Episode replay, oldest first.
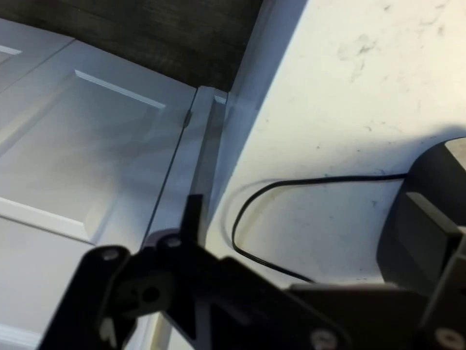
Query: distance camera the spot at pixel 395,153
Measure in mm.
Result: 441
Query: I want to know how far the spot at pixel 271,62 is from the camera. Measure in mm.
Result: 435
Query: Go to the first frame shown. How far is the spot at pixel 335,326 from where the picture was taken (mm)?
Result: 72
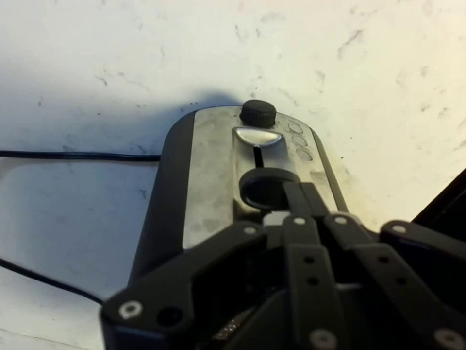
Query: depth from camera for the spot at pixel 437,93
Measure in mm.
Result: 316
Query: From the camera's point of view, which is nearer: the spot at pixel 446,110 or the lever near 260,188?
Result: lever near 260,188
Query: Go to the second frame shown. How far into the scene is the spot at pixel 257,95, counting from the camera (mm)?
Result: 314
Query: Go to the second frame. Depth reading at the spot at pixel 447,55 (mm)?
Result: 298
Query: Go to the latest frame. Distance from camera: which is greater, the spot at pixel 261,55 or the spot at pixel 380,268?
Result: spot at pixel 261,55
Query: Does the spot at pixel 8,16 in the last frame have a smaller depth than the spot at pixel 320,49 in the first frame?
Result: Yes.
